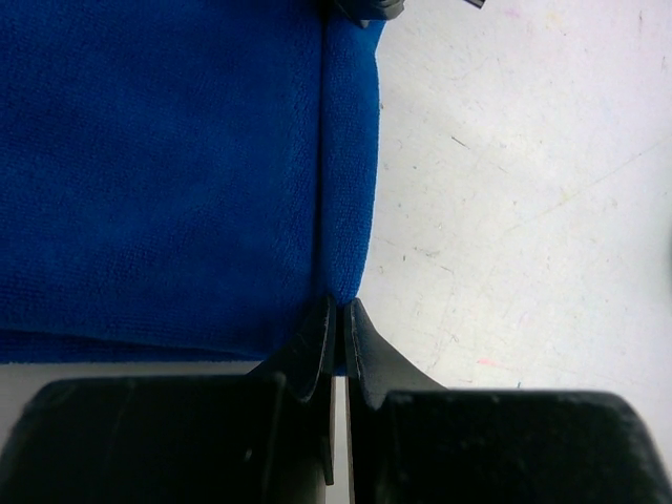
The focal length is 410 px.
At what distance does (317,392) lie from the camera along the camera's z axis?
0.068 metres

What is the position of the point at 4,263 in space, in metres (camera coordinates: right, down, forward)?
(-0.099, 0.001, 0.119)

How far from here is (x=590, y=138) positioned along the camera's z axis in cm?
26.5

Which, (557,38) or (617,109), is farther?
(617,109)

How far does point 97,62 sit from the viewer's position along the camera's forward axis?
13.1 cm

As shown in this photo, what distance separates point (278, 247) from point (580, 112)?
8.62 inches

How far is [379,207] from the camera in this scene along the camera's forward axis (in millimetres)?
184

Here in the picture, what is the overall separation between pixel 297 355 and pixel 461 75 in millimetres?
175

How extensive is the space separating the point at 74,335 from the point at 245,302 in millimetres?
56

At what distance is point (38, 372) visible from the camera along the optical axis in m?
0.123

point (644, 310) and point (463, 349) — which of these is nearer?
point (463, 349)

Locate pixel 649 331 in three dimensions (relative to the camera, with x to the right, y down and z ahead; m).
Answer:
(0.236, 0.056, 0.316)

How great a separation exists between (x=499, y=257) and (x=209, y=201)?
155mm

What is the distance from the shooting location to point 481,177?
21.6 centimetres

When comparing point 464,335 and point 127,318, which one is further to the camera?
point 464,335

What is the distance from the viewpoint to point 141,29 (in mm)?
137

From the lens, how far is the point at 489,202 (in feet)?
0.721
